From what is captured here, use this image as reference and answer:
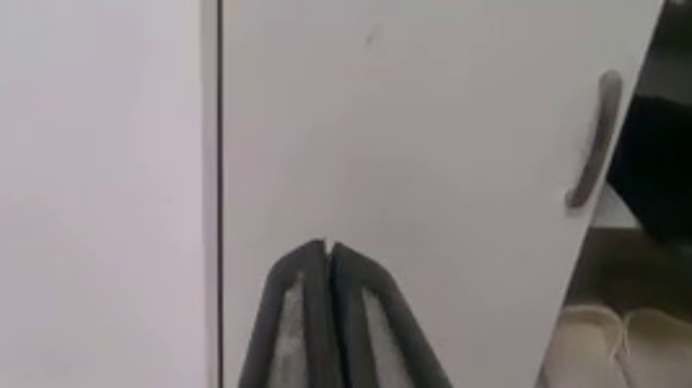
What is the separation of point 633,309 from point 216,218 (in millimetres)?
570

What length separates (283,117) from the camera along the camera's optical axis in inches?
22.22

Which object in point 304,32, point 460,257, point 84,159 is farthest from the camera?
point 84,159

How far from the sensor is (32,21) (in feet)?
2.750

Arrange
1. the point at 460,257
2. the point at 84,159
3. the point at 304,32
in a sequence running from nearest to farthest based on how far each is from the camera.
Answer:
the point at 304,32
the point at 460,257
the point at 84,159

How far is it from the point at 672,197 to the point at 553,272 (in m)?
0.156

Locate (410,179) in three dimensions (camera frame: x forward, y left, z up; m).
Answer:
(0.606, -0.043, 0.009)

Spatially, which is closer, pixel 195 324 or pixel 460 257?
pixel 460 257

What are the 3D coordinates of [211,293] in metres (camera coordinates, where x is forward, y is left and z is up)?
(0.627, 0.102, -0.075)

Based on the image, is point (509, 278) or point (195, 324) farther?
point (195, 324)

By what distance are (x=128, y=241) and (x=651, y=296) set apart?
61.6 centimetres

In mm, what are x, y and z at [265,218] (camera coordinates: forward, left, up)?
(606, 59, -18)

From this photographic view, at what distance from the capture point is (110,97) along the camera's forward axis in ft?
2.904

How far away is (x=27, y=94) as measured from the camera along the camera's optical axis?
34.44 inches

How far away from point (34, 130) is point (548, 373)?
601mm

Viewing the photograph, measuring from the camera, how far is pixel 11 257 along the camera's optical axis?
3.227 ft

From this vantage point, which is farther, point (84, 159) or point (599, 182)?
point (84, 159)

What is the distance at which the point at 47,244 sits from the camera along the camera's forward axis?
97.8 cm

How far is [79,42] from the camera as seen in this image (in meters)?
0.852

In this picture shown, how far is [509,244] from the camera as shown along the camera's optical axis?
0.650m

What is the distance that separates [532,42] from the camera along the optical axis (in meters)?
0.562

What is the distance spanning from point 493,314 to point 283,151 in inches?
9.07
